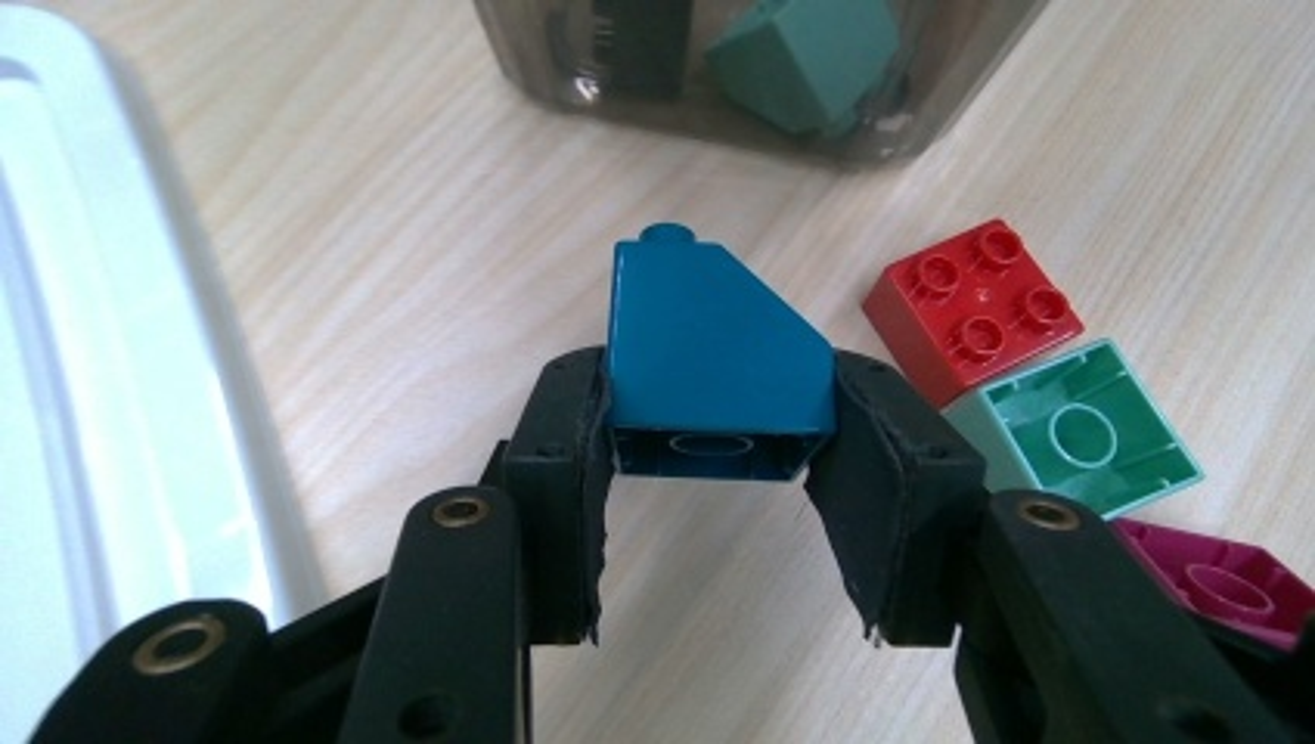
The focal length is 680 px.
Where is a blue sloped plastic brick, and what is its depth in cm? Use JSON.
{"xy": [717, 361], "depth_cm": 9.9}
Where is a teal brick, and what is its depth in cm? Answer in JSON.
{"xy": [801, 54], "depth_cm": 14.4}
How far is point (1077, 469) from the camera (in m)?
0.13
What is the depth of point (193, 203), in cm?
17.7
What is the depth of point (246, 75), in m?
0.19
